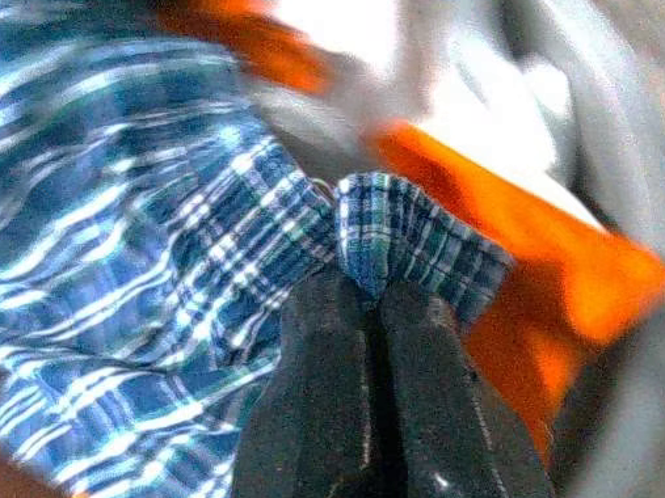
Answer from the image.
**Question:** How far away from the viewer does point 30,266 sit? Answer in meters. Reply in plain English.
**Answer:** Close to 0.139 m.

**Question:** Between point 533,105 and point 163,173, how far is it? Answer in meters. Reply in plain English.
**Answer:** I'd say 0.138 m.

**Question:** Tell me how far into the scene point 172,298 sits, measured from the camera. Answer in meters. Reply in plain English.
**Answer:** Looks like 0.126 m.

